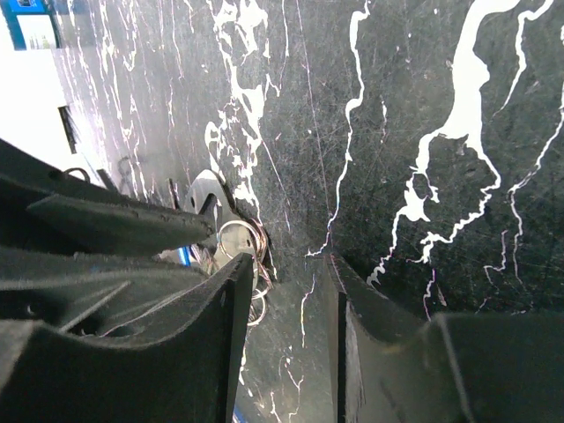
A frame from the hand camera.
More than 0.4 m between the camera and the point at column 212, row 56? (yes/no) -> no
Camera-to-point at column 73, row 238 range, in m? -> 0.209 m.
Give me the range from the camera to the point at column 552, row 283. Measure in m. -> Its depth is about 0.083 m.
Which lies at the greater depth: the point at column 281, row 333 or the point at column 310, row 310? -> The point at column 281, row 333, by depth.
How far is the point at column 436, row 276 from where the picture was taken, in m? -> It's 0.110 m away.
